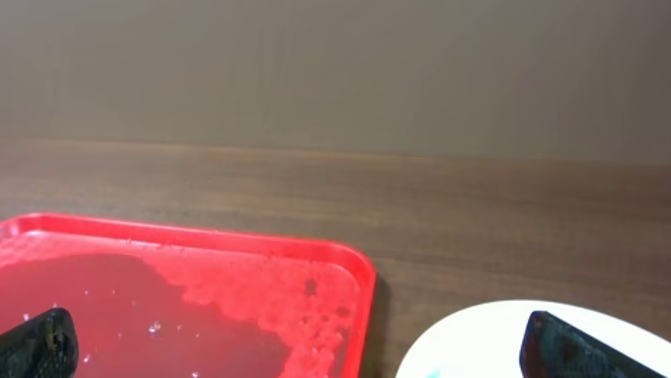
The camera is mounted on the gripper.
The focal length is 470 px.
What horizontal-and-vertical displacement aligns the gripper with the top white plate at (457,377)? Reply in plain English.
To face the top white plate at (457,377) head-on, the hand should translate 9.9 centimetres to the right and 17.3 centimetres down.
How far off is the top white plate at (457,377) from whoever took this picture? Reply in plain English.
From the lens, the top white plate at (457,377) is about 29.0 centimetres away.
Is the wet red tray at (219,314) to the gripper's left or to its right? Reply in plain English.
From the hand's current position, the wet red tray at (219,314) is to the left.
How far away along the pointing direction is the wet red tray at (219,314) from the gripper fingertips? Reply in plain English.
Moving straight along its axis, the tool tip reaches the level of the wet red tray at (219,314) after 20.8 centimetres.
